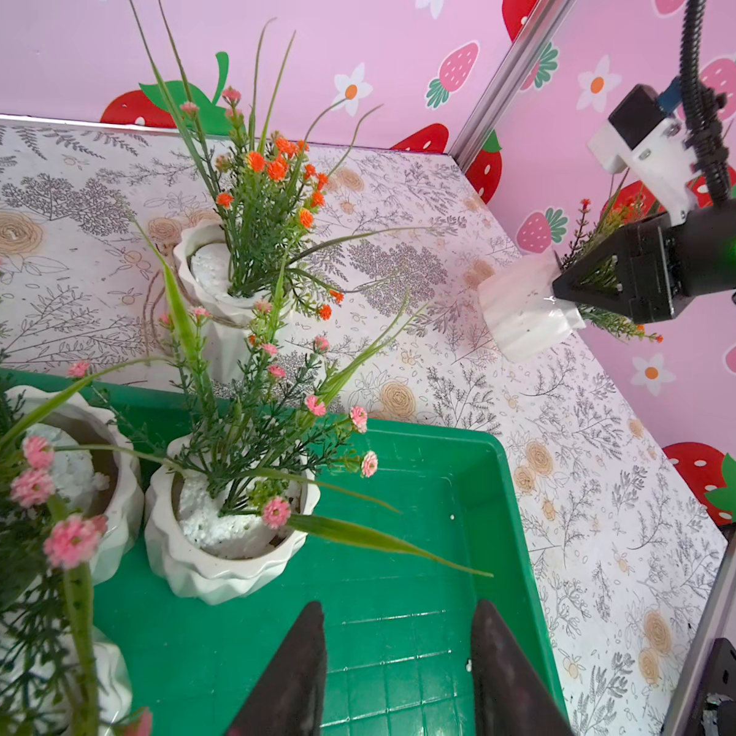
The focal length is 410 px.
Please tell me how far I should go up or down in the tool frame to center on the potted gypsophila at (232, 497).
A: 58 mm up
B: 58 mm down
B: 58 mm down
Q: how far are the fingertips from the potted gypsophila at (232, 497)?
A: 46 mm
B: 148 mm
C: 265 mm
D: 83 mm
B: 148 mm
